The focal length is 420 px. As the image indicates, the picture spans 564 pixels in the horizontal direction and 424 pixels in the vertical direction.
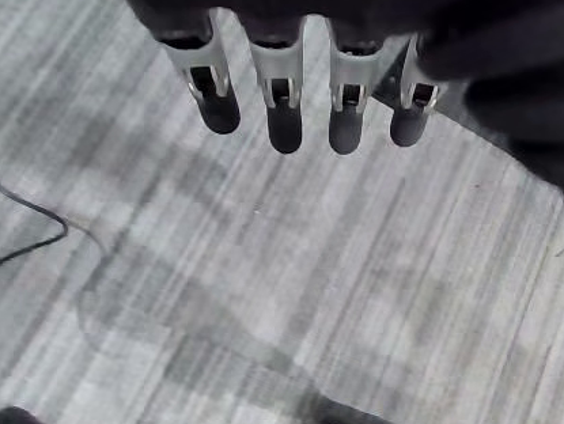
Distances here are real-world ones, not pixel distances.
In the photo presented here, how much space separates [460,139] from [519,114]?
2.281 feet

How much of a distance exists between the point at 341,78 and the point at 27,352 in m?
0.582

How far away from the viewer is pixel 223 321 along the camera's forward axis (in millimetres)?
596

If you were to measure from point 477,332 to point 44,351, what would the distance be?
62.3 cm

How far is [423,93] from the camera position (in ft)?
0.571

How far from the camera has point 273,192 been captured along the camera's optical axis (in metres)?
0.640

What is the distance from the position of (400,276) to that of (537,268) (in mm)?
253

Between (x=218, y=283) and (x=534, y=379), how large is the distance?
536 mm

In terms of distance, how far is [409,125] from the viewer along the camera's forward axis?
0.193 m

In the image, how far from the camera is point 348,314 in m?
0.617

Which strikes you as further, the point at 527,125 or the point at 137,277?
the point at 137,277

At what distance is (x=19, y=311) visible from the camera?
1.893ft

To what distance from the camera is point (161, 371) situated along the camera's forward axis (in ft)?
1.889

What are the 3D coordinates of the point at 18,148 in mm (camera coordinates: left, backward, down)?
(351, -622, -82)

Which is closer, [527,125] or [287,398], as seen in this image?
[527,125]

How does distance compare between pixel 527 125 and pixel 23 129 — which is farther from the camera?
pixel 23 129

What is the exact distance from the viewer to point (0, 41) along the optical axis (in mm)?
649

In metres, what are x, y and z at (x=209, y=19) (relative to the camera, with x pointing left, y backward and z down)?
(0.018, -0.115, -0.048)

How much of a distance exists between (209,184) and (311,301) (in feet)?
0.740

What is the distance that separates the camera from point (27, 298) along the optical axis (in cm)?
58.1

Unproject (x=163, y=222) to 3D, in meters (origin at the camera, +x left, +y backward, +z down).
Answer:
(0.163, -0.616, 0.016)
